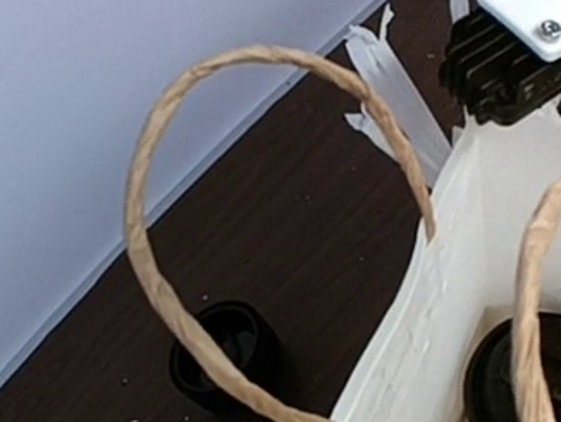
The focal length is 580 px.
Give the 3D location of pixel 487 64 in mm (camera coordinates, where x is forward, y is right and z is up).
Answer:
(170, 64, 46)

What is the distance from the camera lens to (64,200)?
591mm

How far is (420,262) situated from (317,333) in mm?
313

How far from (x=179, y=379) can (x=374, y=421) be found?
29.9 centimetres

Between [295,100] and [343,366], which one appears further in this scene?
[295,100]

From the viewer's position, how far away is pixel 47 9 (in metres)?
0.51

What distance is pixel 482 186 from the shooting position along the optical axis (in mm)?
236

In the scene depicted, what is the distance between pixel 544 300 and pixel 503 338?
0.102 feet

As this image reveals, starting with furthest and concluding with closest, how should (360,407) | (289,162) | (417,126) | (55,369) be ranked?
(289,162), (55,369), (417,126), (360,407)

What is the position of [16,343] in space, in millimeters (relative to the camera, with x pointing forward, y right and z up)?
(603, -303, -147)

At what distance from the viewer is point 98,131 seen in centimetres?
59.1

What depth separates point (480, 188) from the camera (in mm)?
237

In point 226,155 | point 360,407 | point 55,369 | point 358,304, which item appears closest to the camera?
point 360,407

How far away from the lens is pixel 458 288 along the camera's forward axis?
237 mm

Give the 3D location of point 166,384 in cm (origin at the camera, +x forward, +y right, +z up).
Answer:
(50.2, -10.4, -15.7)

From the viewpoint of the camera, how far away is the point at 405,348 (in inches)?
7.34

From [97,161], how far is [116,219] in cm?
7.8

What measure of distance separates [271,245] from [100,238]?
0.689 ft

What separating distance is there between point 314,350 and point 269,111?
33.2 cm

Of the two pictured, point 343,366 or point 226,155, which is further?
point 226,155

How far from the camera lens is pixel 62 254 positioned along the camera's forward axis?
0.61 metres

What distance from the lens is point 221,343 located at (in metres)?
0.48
